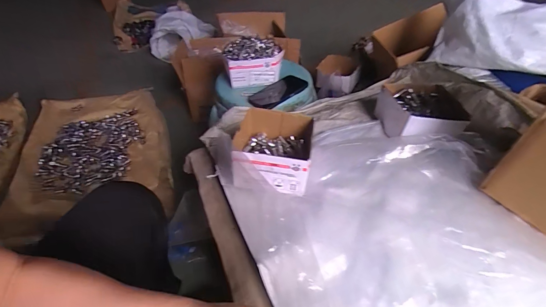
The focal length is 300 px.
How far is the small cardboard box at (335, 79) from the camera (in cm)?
114.9
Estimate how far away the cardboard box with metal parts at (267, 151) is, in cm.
56.7
